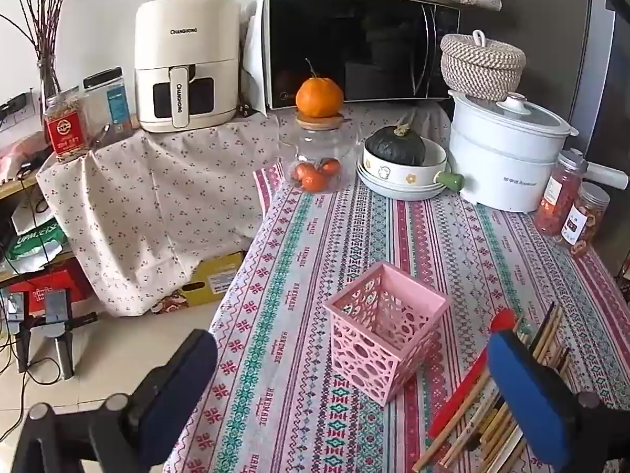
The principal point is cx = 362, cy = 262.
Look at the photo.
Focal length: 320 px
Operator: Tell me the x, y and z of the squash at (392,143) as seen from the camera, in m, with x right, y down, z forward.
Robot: 0.069, -0.161, 0.517
